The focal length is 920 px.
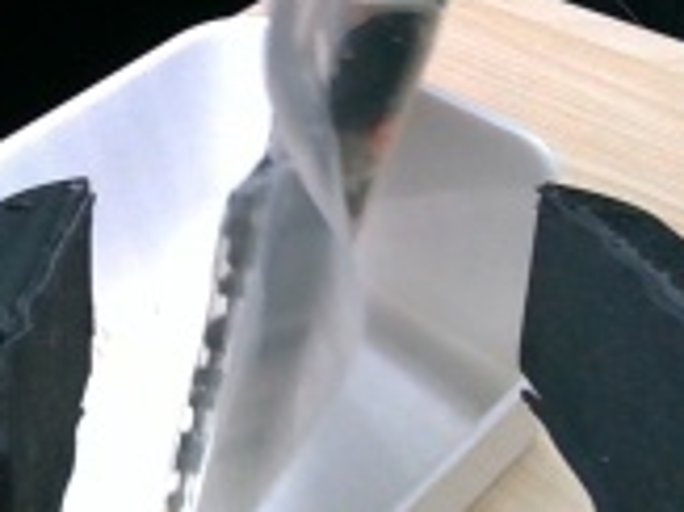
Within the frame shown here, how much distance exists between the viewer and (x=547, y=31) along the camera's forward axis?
16.79 inches

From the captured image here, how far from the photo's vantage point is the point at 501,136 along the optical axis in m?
0.245

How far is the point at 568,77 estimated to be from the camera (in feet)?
1.314

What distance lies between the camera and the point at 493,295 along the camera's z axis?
0.277m

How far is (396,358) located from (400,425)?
0.024 m

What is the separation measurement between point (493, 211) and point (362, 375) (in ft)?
0.238

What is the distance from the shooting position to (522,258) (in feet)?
0.860

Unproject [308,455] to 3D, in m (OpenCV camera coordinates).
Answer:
(-0.011, 0.059, 0.281)

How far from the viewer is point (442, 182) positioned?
269 mm

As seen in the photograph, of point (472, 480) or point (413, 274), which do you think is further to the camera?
point (413, 274)

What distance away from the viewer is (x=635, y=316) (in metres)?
0.084

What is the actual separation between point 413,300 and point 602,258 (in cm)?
21.2

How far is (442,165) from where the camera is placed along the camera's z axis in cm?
26.5

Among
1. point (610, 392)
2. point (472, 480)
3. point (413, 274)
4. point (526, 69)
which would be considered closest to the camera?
point (610, 392)

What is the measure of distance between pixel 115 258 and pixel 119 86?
0.203 ft

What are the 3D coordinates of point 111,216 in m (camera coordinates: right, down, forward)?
(-0.078, -0.013, 0.301)

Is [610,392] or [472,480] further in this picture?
[472,480]
